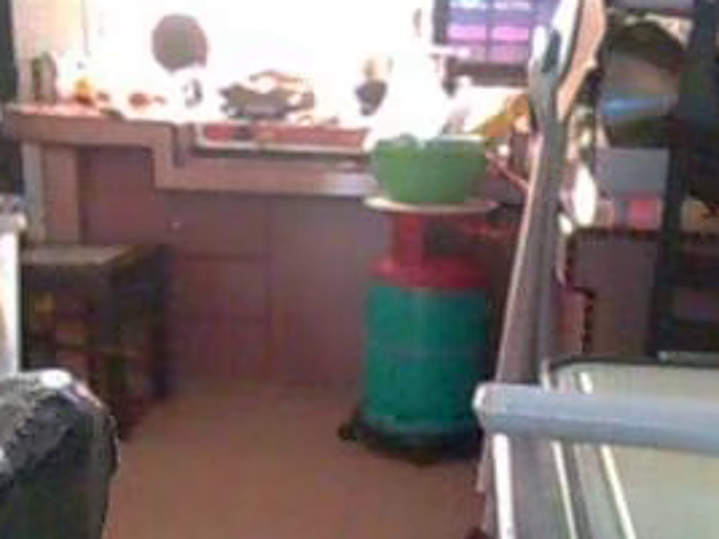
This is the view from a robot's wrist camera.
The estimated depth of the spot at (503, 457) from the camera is 21 inches.
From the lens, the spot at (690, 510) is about 16 inches away.
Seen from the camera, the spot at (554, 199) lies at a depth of 58 inches.
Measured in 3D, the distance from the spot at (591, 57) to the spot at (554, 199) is 9 inches.
